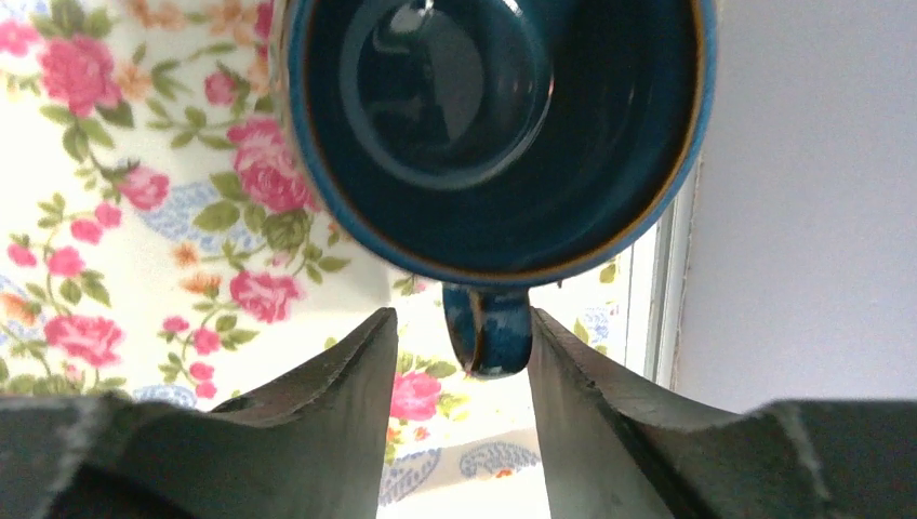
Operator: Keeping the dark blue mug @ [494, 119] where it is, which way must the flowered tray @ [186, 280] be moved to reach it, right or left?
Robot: Right.
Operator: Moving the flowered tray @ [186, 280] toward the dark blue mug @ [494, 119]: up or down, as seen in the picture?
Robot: Up.
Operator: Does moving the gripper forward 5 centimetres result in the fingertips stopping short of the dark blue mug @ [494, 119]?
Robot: No.
